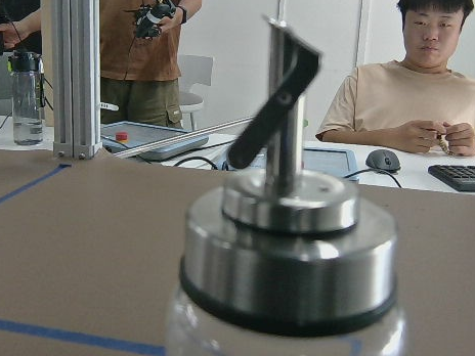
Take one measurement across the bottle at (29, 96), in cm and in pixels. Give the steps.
Real size ≈ 6.9 cm
Edges: (13, 98), (42, 96)
Size in pixels = √((42 - 13)² + (98 - 96)²) = 29 px
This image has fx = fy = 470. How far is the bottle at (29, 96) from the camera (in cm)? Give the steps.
Depth = focal length · real size / size in pixels = 470 · 6.9 / 29 = 111.8 cm
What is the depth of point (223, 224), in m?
0.128
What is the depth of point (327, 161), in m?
1.047
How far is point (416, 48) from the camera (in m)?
1.504
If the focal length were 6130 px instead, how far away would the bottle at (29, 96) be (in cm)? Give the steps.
Depth = focal length · real size / size in pixels = 6130 · 6.9 / 29 = 1458.5 cm
